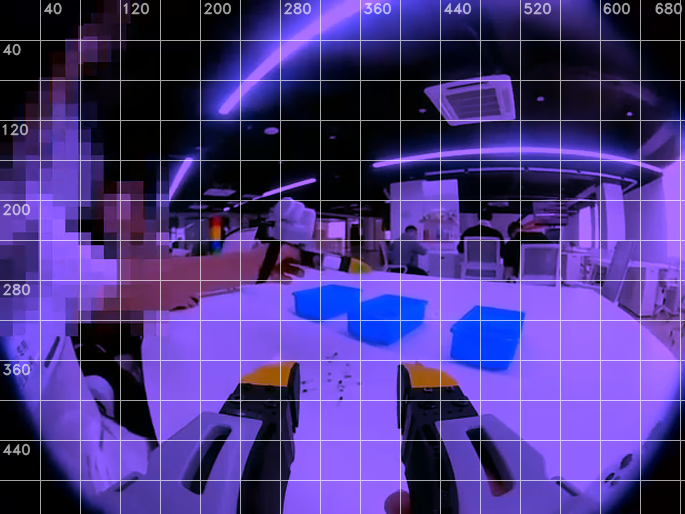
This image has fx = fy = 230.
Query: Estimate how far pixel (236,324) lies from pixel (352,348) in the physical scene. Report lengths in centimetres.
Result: 29.7 cm
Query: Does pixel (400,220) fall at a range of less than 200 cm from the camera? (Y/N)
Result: N
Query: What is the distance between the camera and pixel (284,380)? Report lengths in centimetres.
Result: 8.5 cm
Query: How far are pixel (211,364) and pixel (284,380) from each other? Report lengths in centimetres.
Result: 32.3 cm
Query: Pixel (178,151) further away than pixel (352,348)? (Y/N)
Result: Y
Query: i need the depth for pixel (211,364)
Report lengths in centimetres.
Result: 30.2 cm
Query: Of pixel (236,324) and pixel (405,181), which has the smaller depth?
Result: pixel (236,324)
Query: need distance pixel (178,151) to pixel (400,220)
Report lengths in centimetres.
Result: 465.3 cm
